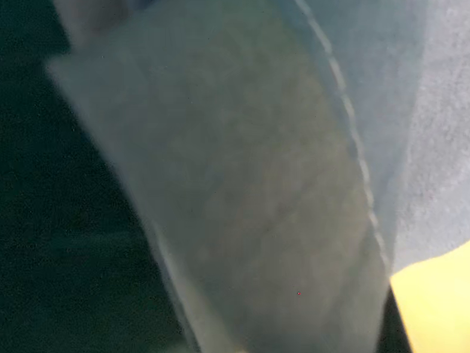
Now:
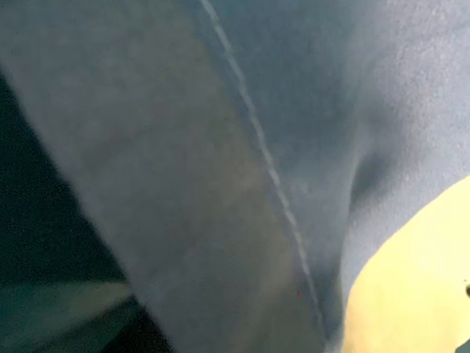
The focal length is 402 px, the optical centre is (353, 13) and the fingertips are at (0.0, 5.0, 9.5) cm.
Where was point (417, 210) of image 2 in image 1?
[457, 244]
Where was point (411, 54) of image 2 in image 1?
out of view
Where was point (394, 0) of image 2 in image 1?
[455, 10]
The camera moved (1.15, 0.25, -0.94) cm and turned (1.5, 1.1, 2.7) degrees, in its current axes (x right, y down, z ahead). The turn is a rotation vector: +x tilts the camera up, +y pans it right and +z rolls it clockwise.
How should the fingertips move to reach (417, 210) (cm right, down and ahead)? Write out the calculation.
Match in image 1: (457, 244)
Lens distortion: small
Without the rotation = (457, 244) rotated by (-1.5, -1.1, -2.7) degrees = (461, 252)
Parallax in x = 461 - 417 = 44 px
Pixels from centre = 461 - 353 = 108 px
Depth = (focal length × move right - pixels from centre × move ahead) / parallax = (402 × 1.15 - 108 × (-0.94)) / 44 = (462.3 - (-101.52)) / 44 = 563.82 / 44 = 12.8 cm
Right of the camera ≈ 2.0 cm
Down from the camera ≈ 5.9 cm
Offset = (right, down, depth) - fingertips = (2.0, 5.9, 12.8) - (0.0, 5.0, 9.5) = (2.0, 0.9, 3.3) cm
If I closed now, would that point be between the fingertips? no
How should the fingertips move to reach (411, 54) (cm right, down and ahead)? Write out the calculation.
Match in image 1: out of view, so can't triangulate
Depth by eye ≈ 9.8 cm
Right of the camera = (x - centre x) × depth / focal length = (411 - 353) × 9.8 / 402 = 1.4 cm
Down from the camera = (y - centre y) × depth / focal length = (54 - 13) × 9.8 / 402 = 1.0 cm
Offset = (right, down, depth) - fingertips = (1.4, 1.0, 9.8) - (0.0, 5.0, 9.5) = (1.4, -4.0, 0.3) cm
If I closed now, would that point be between the fingertips? no
